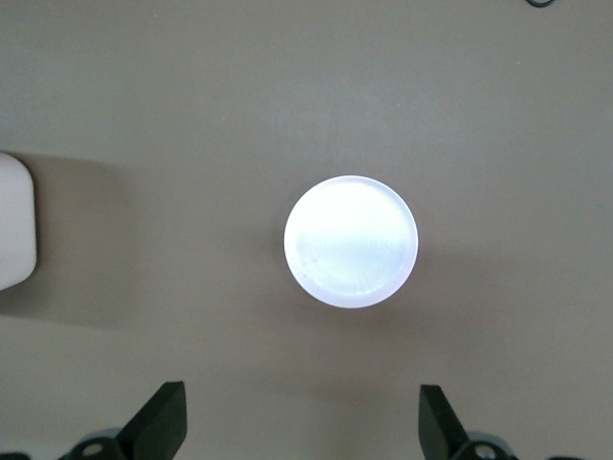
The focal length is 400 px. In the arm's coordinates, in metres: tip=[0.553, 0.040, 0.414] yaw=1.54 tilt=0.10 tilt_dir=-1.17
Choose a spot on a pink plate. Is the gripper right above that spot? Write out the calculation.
Pink plate: at (351, 240)
Where the gripper would land: (347, 246)
Offset right in the picture ≈ 0.008 m
Offset up in the picture ≈ 0.008 m
Picture right, in the arm's axes = (cos(yaw), sin(yaw)) = (cos(1.54), sin(1.54)) = (0.031, 1.000)
Picture up, in the arm's axes = (-sin(yaw), cos(yaw)) = (-1.000, 0.031)
Move = offset right × picture right + offset up × picture up = 0.008 × (0.031, 1.000) + 0.008 × (-1.000, 0.031) = (-0.008, 0.008) m
New position = tip + move = (0.553, 0.040) + (-0.008, 0.008) = (0.545, 0.048) m
Length of the move = √((-0.008)² + 0.008²) = 0.011 m
Lined up (within 0.02 m)? 0.011 < 0.02, so yes
